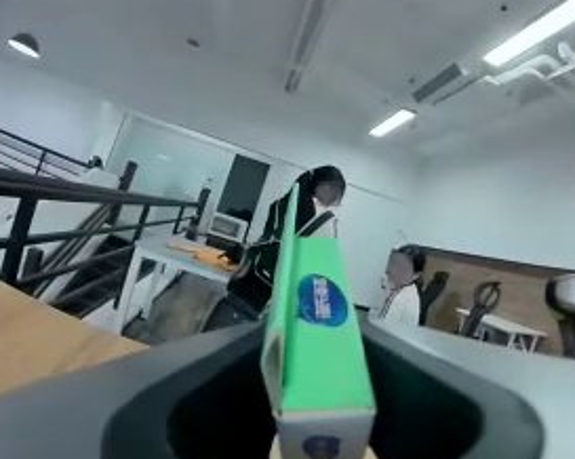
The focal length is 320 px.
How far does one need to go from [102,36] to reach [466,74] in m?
5.828

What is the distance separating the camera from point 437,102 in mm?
2929

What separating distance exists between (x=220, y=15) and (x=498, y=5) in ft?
11.367

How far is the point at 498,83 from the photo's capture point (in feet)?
7.093

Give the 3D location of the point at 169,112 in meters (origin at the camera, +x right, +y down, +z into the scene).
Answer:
(-2.062, -1.955, 5.048)

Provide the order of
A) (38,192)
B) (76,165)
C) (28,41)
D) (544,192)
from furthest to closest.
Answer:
(76,165), (28,41), (544,192), (38,192)

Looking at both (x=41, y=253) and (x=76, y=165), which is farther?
(x=76, y=165)

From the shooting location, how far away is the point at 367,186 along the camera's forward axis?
5.526 meters

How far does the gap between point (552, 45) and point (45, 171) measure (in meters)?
7.129

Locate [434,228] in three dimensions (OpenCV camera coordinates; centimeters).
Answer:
(238.8, 3.7, 489.2)

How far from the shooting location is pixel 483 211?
151.86 inches

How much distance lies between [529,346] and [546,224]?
1282 mm

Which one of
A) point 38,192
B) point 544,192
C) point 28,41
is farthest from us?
point 28,41

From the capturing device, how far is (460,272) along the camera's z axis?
13.469ft

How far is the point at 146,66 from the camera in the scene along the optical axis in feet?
15.907

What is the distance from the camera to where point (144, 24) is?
166.99 inches

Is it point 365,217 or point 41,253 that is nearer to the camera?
point 41,253

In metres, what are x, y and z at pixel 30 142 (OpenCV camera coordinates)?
(-4.522, -1.332, 4.593)

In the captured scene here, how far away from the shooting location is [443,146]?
5.030 meters

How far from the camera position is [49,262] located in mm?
3423

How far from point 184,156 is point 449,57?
521.4 cm

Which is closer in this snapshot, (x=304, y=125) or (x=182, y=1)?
(x=182, y=1)

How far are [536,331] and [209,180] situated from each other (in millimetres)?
5894
